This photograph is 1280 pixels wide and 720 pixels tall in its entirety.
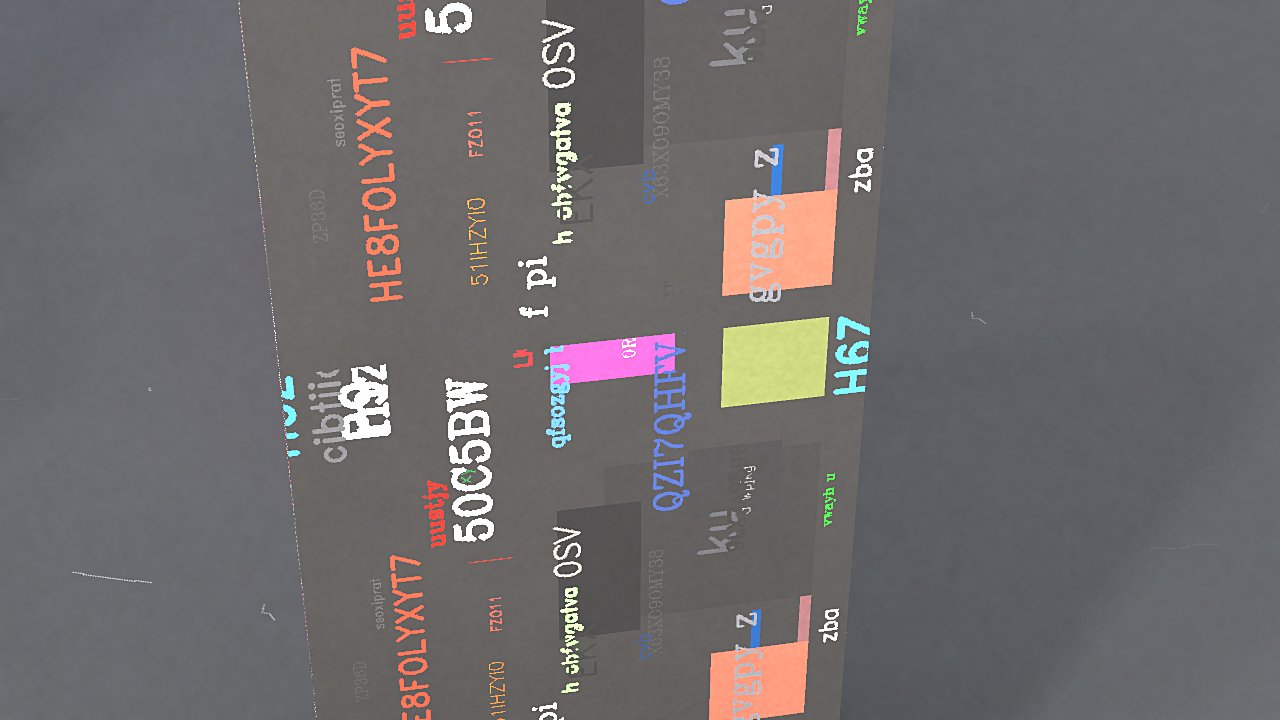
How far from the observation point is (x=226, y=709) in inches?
15.37

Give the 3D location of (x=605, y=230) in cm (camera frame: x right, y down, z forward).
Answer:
(-0.4, -1.5, 25.4)

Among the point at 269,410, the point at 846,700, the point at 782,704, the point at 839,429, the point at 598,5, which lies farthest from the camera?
the point at 269,410

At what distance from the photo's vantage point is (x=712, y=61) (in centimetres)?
24.5

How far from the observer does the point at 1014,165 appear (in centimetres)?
54.2

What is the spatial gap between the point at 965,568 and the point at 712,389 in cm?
16.4

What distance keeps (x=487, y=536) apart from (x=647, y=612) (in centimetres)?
2.5

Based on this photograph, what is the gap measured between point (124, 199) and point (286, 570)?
0.14 meters

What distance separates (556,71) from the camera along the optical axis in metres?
0.24

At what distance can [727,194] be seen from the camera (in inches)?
10.03

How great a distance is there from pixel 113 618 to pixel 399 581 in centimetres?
14.8

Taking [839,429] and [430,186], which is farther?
[839,429]

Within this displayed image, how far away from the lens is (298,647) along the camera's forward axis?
40.3cm

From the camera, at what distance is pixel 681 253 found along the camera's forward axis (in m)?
0.26

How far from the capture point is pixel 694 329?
265mm

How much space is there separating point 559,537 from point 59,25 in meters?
0.37

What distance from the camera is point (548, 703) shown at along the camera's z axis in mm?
295

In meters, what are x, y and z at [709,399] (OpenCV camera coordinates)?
(0.008, 0.005, 0.271)

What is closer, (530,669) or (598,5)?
(598,5)

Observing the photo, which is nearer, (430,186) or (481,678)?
(430,186)

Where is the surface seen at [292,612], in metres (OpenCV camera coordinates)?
(-0.063, 0.046, 0.411)

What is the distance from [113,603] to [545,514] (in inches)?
6.39

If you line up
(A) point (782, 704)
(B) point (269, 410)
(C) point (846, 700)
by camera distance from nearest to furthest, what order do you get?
(A) point (782, 704)
(C) point (846, 700)
(B) point (269, 410)
